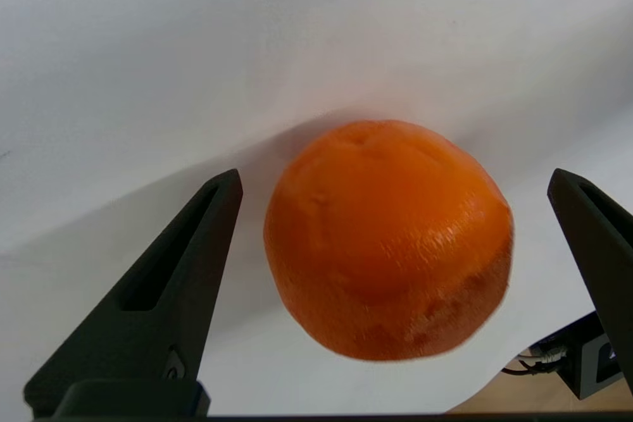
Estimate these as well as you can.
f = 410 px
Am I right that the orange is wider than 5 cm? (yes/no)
yes
